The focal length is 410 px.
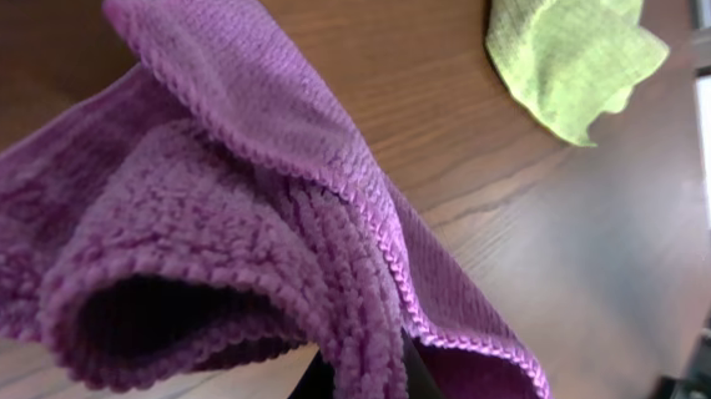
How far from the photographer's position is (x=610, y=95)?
397 millimetres

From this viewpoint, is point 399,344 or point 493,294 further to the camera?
point 493,294

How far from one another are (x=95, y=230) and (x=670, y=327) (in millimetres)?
773

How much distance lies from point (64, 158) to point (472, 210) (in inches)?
10.22

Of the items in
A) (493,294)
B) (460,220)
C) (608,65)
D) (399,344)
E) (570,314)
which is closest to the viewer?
(399,344)

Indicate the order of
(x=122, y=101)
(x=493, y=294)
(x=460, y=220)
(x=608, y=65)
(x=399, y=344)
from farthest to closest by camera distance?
(x=608, y=65) > (x=493, y=294) > (x=460, y=220) > (x=122, y=101) > (x=399, y=344)

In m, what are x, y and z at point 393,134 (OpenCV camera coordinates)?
(0.024, -0.041, 0.256)

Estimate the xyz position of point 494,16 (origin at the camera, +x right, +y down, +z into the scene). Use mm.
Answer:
(107, -140, 306)

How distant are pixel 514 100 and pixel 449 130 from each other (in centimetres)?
9.2

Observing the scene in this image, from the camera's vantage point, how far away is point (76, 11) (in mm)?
156

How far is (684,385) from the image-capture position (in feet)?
1.91

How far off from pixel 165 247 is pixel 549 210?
1.239ft

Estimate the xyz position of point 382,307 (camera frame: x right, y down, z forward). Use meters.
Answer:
(0.005, 0.018, 0.069)

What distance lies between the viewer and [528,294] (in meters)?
0.35

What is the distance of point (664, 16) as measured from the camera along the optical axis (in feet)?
1.92

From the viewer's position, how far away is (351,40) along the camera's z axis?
236 millimetres

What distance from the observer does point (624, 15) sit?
14.61 inches

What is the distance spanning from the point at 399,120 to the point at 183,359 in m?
0.21

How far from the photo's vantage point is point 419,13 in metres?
0.27

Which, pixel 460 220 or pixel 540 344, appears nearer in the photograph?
pixel 460 220

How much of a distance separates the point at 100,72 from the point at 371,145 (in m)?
0.14

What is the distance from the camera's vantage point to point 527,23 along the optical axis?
0.954 feet

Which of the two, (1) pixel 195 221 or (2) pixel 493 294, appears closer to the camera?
(1) pixel 195 221
